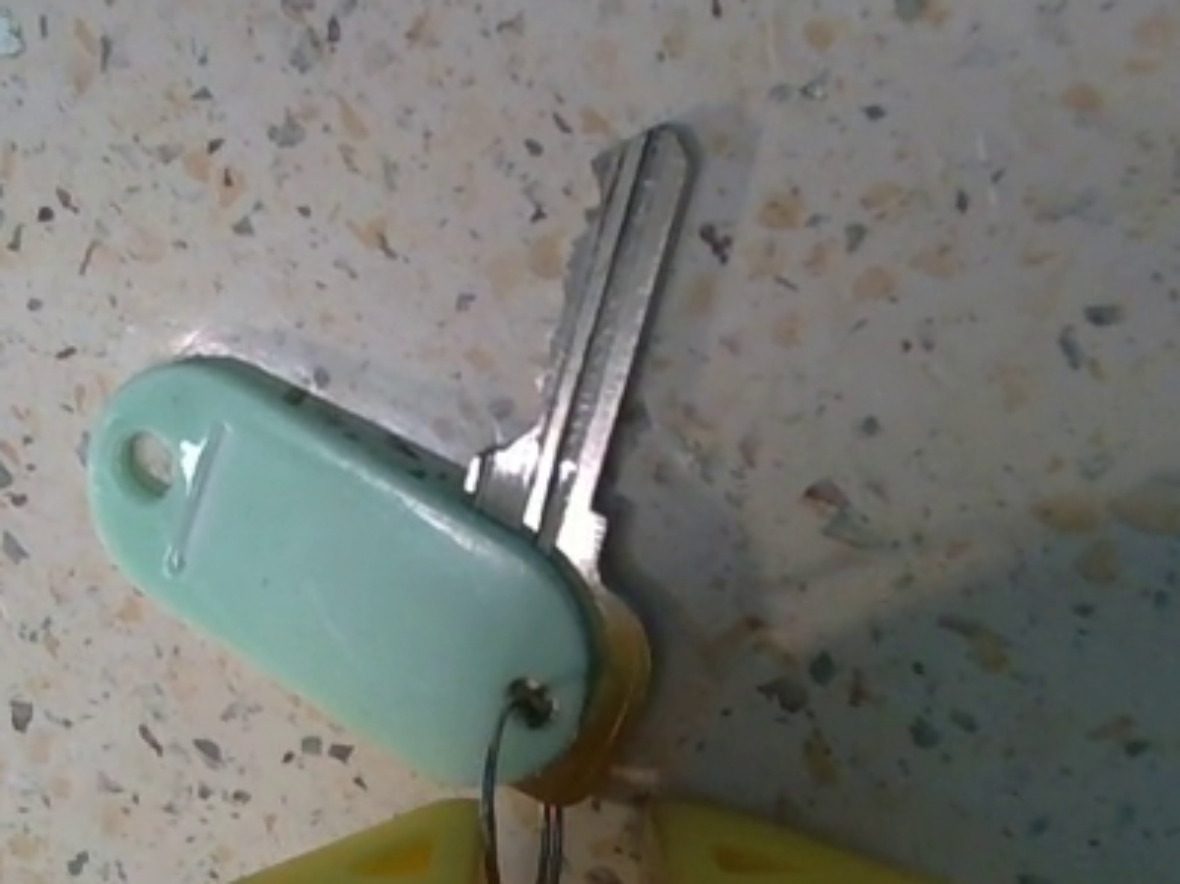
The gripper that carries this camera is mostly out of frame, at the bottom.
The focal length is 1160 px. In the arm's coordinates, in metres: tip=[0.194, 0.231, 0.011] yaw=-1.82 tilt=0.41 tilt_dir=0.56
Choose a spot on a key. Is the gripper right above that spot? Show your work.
Key: at (536, 483)
Going straight down, the gripper lands at: (579, 840)
Gap right in the image ≈ -0.003 m
Gap up in the image ≈ 0.030 m
Image right, in the arm's axes = (cos(yaw), sin(yaw)) = (cos(-1.82), sin(-1.82)) = (-0.247, -0.969)
Image up, in the arm's axes = (-sin(yaw), cos(yaw)) = (0.969, -0.247)
Move = gap right · image right + gap up · image up = -0.003 · (-0.247, -0.969) + 0.030 · (0.969, -0.247) = (0.030, -0.005) m
New position = tip + move = (0.194, 0.231) + (0.030, -0.005) = (0.224, 0.226) m
Distance to move = √(0.030² + (-0.005)²) = 0.030 m
Lined up (within 0.02 m)? 0.030 ≥ 0.02, so no
